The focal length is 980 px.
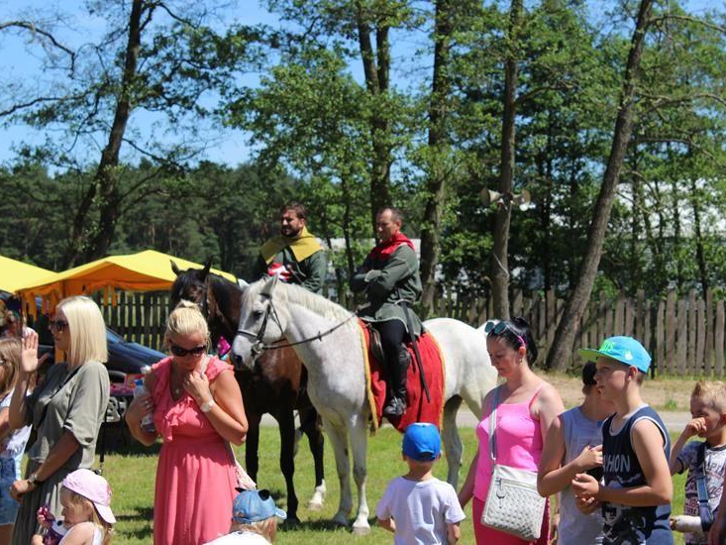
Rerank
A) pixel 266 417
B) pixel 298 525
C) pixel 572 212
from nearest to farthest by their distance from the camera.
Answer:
1. pixel 298 525
2. pixel 266 417
3. pixel 572 212

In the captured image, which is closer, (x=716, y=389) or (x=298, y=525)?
(x=716, y=389)

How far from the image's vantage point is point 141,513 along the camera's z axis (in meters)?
9.68

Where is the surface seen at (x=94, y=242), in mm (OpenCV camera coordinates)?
(-6283, -707, 22902)

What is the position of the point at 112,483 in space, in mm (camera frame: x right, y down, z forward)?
(-2867, 2408, 11191)

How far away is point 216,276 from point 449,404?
117 inches

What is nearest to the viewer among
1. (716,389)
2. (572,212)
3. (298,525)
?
(716,389)

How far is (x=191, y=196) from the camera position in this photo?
23273 mm

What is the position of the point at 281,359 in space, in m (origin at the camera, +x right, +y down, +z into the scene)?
(-0.82, 0.87, 9.83)

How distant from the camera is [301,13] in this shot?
2065cm

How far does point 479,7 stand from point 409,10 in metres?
1.43

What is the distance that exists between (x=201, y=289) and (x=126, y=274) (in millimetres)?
4653

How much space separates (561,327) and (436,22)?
7129mm

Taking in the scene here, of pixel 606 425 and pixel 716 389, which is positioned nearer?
pixel 606 425

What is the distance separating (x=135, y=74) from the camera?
22.4m

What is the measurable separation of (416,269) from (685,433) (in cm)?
393

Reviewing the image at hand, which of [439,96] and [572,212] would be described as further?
[572,212]

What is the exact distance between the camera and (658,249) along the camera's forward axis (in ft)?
99.7

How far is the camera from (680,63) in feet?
70.8

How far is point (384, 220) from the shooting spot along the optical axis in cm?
914

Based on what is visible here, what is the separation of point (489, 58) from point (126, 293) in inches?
391

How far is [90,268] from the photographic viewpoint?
1357 cm

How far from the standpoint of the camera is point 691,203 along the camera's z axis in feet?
94.1
